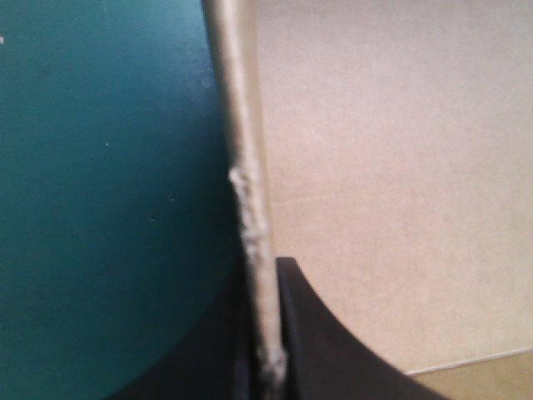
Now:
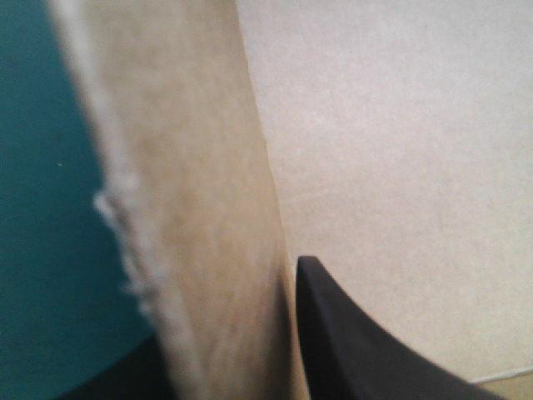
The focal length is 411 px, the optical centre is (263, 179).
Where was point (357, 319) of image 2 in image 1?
on the gripper
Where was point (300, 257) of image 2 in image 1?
on the gripper
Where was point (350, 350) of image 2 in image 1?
on the gripper
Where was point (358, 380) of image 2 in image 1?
on the gripper
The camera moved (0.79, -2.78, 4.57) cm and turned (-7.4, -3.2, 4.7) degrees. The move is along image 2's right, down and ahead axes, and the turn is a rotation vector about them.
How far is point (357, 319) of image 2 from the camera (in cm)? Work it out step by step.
Match in image 1: it moves with the camera, so can't triangulate
Depth by eye ≈ 8.3 cm
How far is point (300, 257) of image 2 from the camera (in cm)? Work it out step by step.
Match in image 1: it moves with the camera, so can't triangulate
Depth by eye ≈ 11.6 cm
